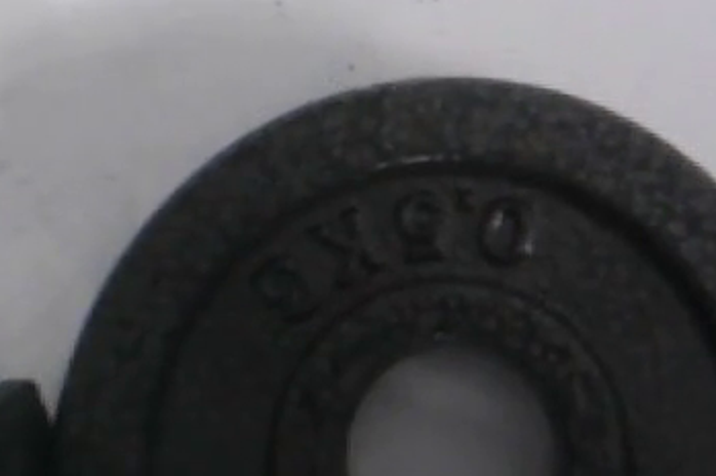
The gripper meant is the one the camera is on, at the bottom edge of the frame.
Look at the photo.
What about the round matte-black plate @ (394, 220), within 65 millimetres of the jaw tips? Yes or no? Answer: yes
